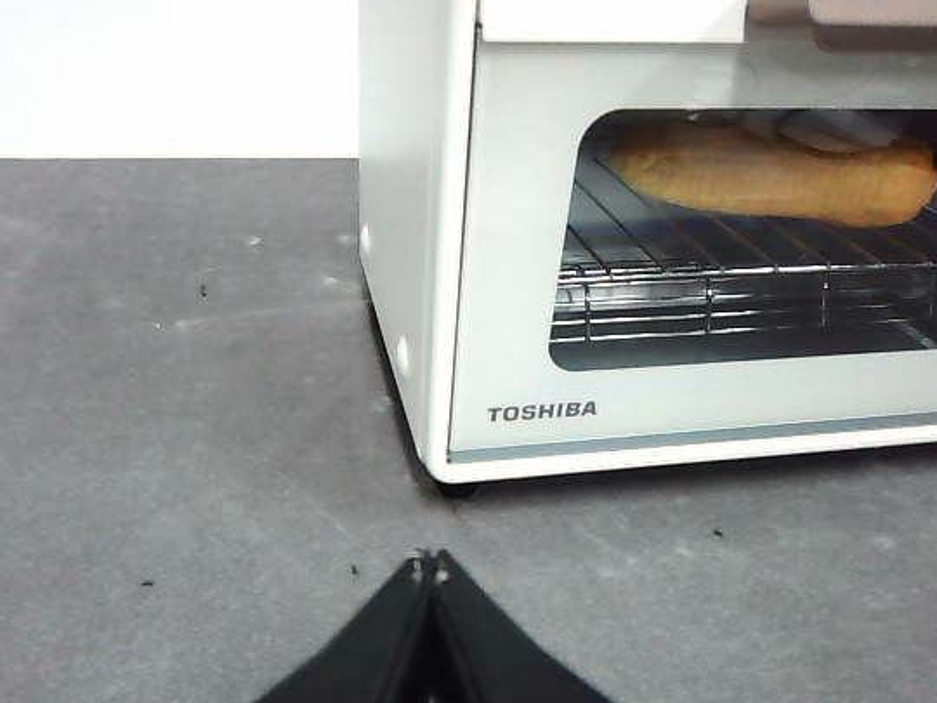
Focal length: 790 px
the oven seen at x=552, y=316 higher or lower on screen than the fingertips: higher
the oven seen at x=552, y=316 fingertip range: 15.4 cm
